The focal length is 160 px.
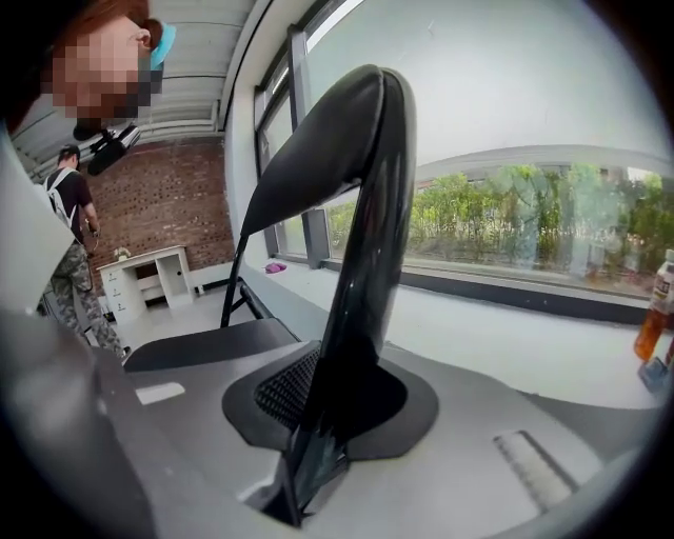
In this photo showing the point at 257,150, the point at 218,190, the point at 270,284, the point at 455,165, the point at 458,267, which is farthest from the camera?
the point at 218,190

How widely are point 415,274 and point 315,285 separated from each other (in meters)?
0.394

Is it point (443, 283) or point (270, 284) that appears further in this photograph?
point (270, 284)

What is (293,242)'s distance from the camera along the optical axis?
156.1 centimetres

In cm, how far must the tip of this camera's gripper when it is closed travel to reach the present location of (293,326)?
69.8

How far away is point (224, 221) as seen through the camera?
2.135 metres

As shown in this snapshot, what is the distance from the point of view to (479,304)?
33.0 centimetres

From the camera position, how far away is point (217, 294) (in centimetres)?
191.1

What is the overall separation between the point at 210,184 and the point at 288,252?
5.813ft

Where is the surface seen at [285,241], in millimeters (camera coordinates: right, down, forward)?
(-529, -289, 1685)

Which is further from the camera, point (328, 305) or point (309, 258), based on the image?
point (309, 258)

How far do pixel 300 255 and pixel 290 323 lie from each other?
0.631 metres

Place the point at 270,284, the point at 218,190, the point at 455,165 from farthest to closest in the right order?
the point at 218,190 > the point at 270,284 > the point at 455,165

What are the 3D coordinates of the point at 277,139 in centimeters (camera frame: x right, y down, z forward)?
(-54.4, -123.4, 123.6)

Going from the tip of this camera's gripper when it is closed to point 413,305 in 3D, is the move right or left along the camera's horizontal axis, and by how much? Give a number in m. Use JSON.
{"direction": "right", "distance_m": 0.224}

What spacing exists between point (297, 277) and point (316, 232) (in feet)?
0.936

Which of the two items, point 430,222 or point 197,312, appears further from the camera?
point 197,312

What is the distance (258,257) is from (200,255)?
1268mm

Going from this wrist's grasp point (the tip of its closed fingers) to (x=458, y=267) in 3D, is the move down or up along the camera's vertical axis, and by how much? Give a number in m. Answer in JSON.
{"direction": "up", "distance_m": 0.053}

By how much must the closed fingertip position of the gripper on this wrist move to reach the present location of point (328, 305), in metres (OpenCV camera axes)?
(-0.012, 0.062, 0.367)

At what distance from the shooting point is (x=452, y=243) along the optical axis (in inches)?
18.03

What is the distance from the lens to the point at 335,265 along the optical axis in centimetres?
84.1

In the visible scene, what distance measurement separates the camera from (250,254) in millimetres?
1516

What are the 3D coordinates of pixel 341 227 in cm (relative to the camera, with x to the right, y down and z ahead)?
(4.1, -22.2, 86.2)

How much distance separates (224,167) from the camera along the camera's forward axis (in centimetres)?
194.2

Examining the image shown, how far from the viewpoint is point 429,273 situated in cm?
47.9

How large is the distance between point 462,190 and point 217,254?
2803 mm
